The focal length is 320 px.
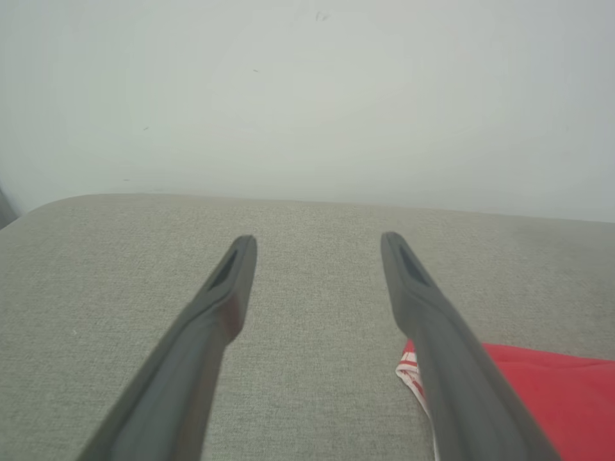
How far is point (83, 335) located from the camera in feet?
0.904

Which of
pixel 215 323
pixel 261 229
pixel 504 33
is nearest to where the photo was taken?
pixel 215 323

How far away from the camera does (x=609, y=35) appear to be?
1.622 feet

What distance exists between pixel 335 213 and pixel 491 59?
1.356 feet

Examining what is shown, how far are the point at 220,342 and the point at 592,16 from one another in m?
0.778

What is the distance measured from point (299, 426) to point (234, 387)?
5.6cm

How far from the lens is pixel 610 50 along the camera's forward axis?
50.8cm

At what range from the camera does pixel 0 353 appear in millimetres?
260

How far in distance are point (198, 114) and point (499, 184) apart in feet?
2.133

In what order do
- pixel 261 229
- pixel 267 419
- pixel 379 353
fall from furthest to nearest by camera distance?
pixel 261 229, pixel 379 353, pixel 267 419

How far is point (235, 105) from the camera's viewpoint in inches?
23.43

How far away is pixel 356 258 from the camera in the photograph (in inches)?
14.48

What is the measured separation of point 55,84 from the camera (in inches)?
23.08

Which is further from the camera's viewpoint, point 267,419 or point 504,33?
point 504,33

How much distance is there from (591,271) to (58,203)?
74.4 centimetres

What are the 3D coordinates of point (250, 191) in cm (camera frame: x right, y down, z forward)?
(-12.4, -8.7, 69.3)

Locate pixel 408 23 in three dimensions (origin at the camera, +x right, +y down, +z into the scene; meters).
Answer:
(0.170, -0.353, 0.505)

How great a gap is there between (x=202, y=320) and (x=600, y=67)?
0.807m

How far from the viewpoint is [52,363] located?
0.254 m

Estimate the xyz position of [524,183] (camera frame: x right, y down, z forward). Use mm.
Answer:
(487, -106, 661)

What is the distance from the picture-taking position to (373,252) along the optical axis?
38.0cm

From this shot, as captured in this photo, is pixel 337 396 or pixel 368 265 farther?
pixel 368 265

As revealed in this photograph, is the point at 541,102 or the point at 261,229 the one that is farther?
the point at 541,102
